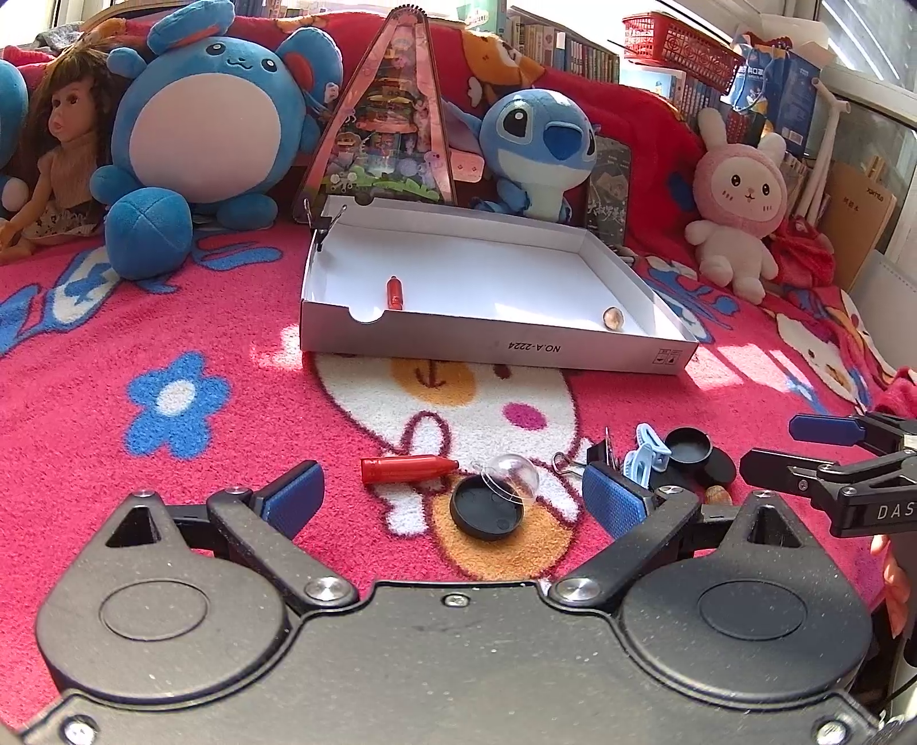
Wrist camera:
The estimated width of the black disc at (482, 513) is 1.3 in.
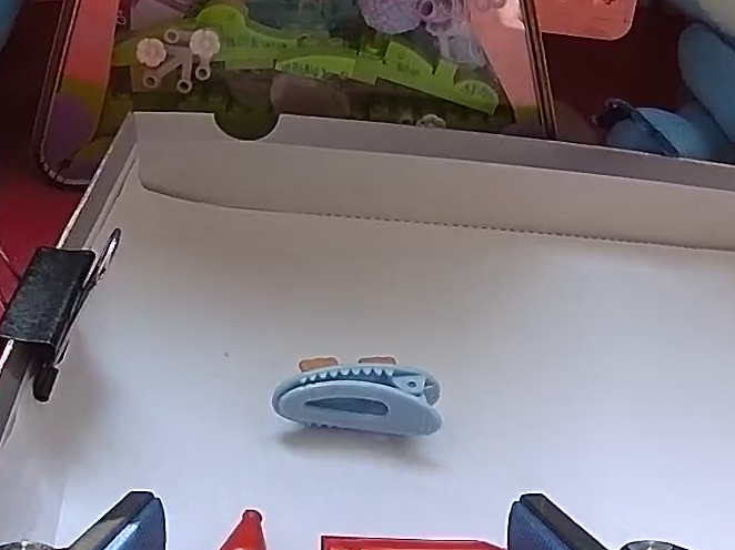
The estimated width of the blue hair clip at (380, 396) is 0.7 in.
